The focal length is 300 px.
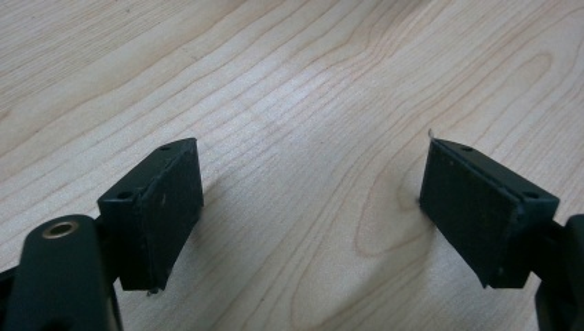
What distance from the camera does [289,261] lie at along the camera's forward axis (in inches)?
3.75

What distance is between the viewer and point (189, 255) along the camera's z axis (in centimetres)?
9.6

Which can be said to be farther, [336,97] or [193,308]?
[336,97]

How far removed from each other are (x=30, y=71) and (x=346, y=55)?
134mm

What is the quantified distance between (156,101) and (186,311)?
0.079 metres

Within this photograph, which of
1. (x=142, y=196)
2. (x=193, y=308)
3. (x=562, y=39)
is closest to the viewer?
(x=142, y=196)

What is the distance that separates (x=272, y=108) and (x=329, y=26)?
52 millimetres

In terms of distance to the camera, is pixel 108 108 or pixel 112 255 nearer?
pixel 112 255

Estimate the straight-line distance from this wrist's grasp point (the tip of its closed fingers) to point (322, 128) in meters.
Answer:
0.017

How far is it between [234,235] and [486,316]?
8.2 centimetres

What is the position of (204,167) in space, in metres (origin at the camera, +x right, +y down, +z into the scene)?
(-0.032, 0.001, 0.109)

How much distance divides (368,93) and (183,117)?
0.245 feet

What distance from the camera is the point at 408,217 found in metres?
0.102

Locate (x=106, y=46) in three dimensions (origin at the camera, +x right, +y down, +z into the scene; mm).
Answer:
(-82, -53, 132)

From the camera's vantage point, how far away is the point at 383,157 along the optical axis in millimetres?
111

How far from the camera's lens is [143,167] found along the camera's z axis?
0.072 metres

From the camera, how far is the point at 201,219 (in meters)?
0.100

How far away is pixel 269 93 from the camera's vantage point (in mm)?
122

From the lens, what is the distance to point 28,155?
10.9 cm

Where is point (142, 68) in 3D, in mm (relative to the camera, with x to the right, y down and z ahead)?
(-64, -41, 126)

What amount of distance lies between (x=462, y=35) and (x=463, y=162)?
93mm

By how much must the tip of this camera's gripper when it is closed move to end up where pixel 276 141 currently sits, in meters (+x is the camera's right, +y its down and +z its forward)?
(-0.016, -0.011, 0.001)

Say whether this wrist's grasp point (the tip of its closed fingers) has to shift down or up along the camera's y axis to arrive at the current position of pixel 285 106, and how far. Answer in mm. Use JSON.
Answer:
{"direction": "up", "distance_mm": 25}

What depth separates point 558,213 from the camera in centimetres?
10.3

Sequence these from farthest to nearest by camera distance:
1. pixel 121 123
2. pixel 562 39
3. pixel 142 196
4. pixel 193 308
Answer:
pixel 562 39 > pixel 121 123 > pixel 193 308 > pixel 142 196

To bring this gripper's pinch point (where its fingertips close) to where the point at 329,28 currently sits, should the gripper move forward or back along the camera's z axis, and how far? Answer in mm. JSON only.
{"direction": "forward", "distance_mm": 26}

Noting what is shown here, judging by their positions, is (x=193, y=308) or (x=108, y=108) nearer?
(x=193, y=308)
